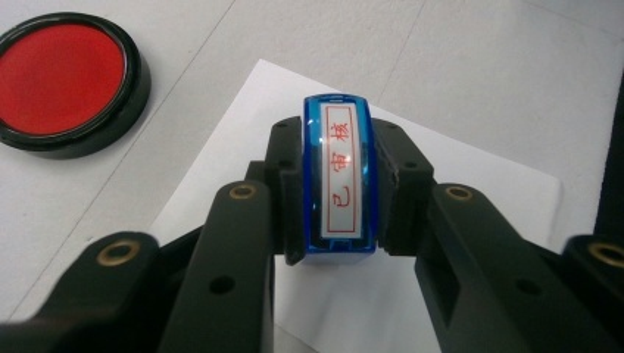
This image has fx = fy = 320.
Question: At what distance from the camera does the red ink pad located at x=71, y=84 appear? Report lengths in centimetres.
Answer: 13.4

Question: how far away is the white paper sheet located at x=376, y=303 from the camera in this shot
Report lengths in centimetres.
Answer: 12.1

